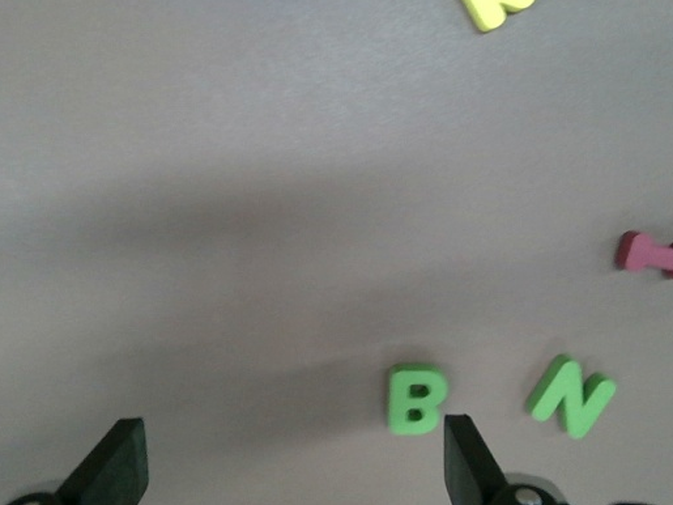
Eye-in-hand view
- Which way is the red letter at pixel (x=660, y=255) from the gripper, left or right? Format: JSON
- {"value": "right"}
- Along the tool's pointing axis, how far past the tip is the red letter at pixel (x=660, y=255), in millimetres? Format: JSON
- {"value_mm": 57}
